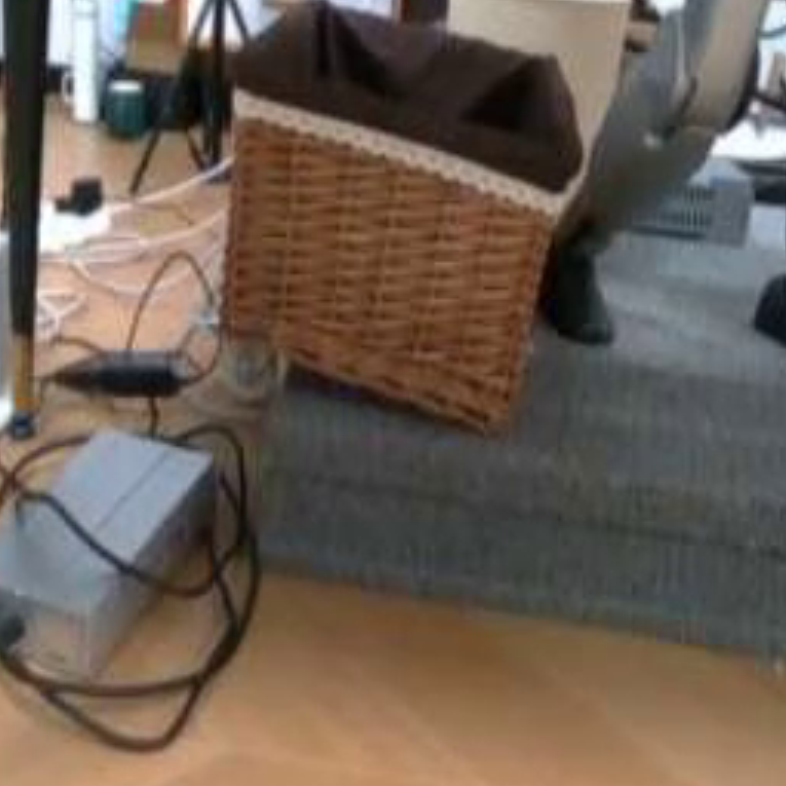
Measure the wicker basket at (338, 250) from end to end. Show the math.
Physical size ≈ 28.5 cm
Edges: (234, 215), (532, 315)
Size in pixels = √((532 − 234)² + (315 − 215)²) = 314 px
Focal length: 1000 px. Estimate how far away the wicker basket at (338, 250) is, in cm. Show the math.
Distance from the camera = focal length × physical size / size in pixels = 1000 × 28.5 / 314 = 90.8 cm
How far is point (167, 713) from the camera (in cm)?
78.8
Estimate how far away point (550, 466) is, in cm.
90.3
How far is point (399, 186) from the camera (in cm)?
89.9
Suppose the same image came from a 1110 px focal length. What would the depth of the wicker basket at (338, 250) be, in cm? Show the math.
Distance from the camera = focal length × physical size / size in pixels = 1110 × 28.5 / 314 = 100.7 cm
